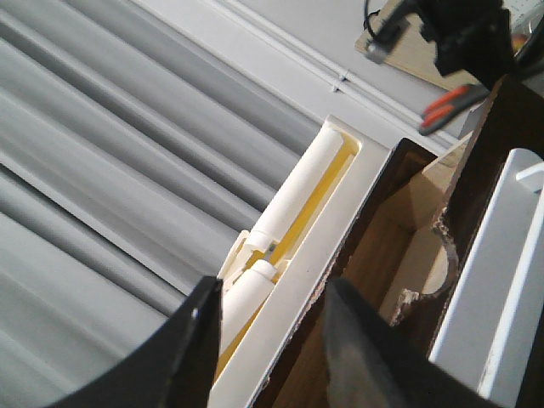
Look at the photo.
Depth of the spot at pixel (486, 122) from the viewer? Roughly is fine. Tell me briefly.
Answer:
Roughly 267 mm from the viewpoint.
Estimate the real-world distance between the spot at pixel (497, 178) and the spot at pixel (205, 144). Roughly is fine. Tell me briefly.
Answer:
I'd say 827 mm.
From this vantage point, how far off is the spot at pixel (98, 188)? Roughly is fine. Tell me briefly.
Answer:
Roughly 887 mm from the viewpoint.
